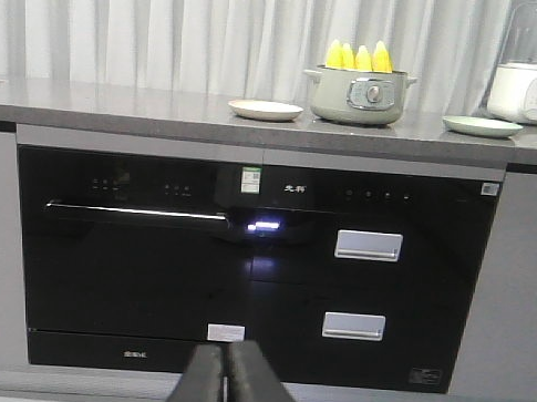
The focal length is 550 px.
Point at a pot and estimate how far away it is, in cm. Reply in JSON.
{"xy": [350, 96], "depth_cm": 136.8}
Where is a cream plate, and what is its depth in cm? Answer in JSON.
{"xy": [463, 124], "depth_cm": 140.9}
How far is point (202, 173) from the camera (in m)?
1.34
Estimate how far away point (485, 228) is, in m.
1.39
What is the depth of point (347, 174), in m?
1.34
